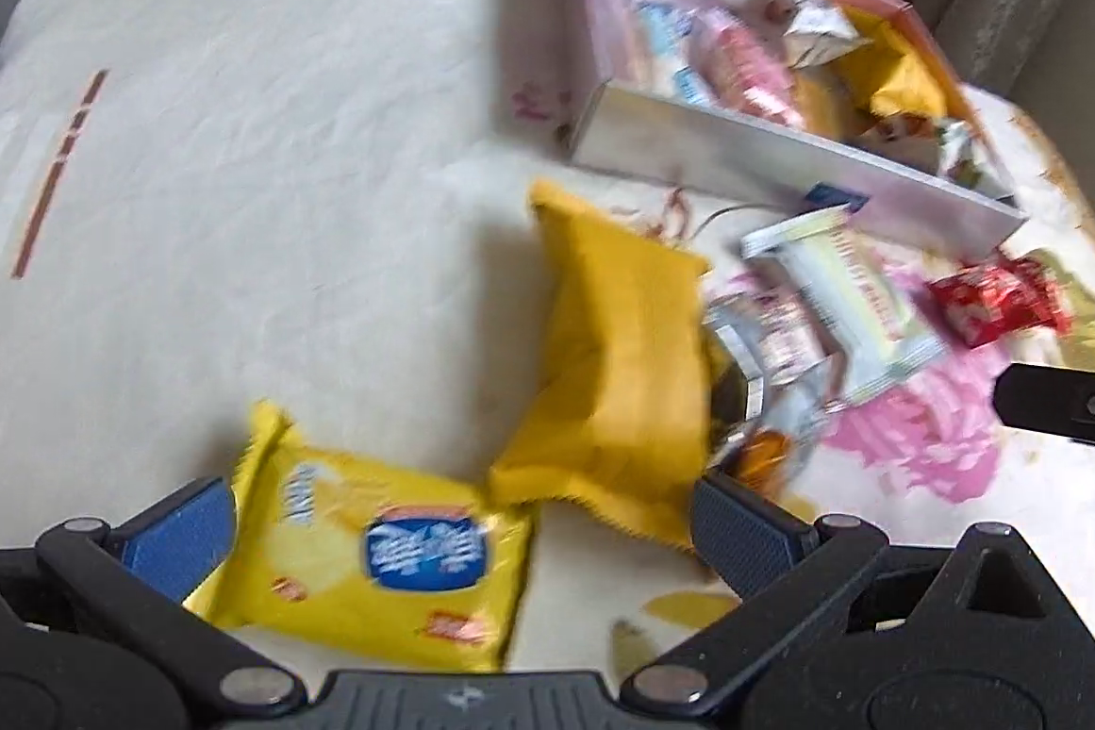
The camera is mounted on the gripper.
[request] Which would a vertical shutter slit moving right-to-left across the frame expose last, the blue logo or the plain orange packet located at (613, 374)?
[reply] the blue logo
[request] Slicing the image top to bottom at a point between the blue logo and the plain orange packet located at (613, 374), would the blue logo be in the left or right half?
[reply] left
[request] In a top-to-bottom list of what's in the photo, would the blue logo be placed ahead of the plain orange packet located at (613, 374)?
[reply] no
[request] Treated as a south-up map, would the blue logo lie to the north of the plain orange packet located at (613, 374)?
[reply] yes
